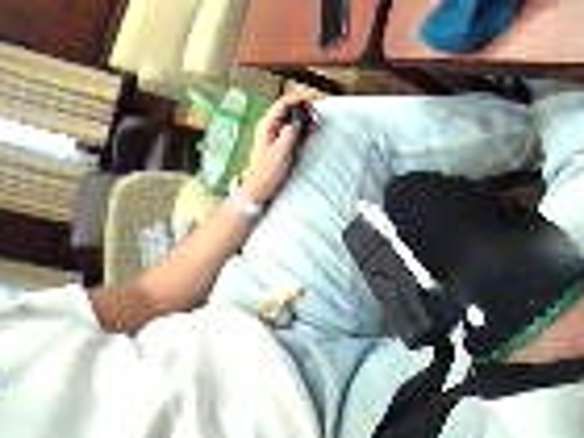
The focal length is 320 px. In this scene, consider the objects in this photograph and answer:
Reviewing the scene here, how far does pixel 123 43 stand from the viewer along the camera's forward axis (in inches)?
59.81

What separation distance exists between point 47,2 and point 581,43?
386.5 cm

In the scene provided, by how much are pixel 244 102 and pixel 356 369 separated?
29.80 inches

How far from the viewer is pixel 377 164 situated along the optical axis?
1.498ft

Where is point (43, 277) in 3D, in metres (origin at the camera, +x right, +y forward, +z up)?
(-2.595, 3.048, -0.801)

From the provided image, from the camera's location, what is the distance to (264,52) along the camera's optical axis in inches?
30.49

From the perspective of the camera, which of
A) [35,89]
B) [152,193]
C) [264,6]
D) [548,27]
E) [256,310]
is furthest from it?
[35,89]

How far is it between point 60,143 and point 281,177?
330.6 centimetres

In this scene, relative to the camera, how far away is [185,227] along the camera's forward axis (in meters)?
0.912

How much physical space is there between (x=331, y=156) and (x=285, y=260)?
6.40 inches

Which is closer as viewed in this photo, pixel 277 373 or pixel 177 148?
pixel 277 373

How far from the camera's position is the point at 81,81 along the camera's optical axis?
2629mm

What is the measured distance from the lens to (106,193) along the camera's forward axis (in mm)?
1923

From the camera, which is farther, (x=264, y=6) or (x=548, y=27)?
(x=264, y=6)

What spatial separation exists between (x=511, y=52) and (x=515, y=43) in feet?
0.034

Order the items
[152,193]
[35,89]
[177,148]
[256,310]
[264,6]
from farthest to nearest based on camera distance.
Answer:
[35,89] > [177,148] > [152,193] > [264,6] > [256,310]

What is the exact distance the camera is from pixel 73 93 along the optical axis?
104.13 inches

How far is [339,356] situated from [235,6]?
1.374 m

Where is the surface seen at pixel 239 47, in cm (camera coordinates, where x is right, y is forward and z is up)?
(-18.0, 94.5, 54.6)

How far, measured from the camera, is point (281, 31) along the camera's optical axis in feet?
2.301

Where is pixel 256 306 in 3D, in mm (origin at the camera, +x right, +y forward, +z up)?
(-44, 414, -110)

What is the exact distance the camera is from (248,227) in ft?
1.586

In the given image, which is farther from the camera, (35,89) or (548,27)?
(35,89)
